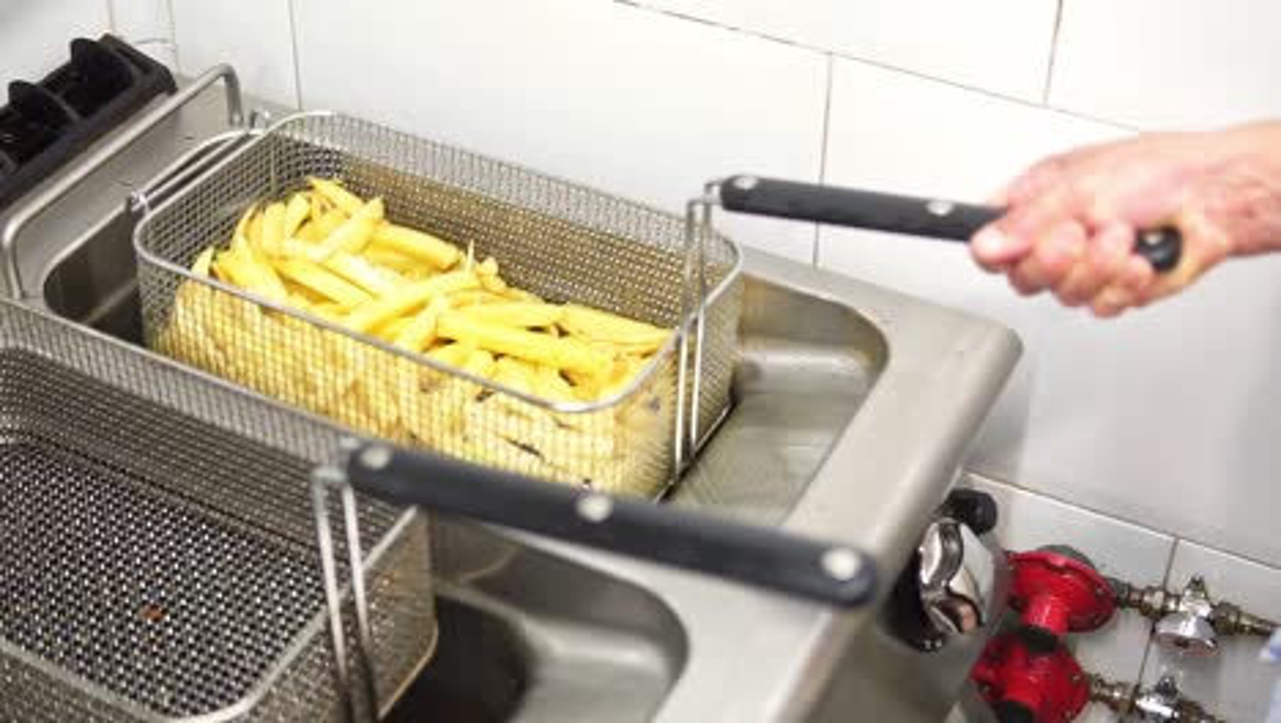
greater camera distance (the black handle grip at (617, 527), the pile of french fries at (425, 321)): the pile of french fries
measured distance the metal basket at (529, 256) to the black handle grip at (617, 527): 0.4 m
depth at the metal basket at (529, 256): 1.4 m
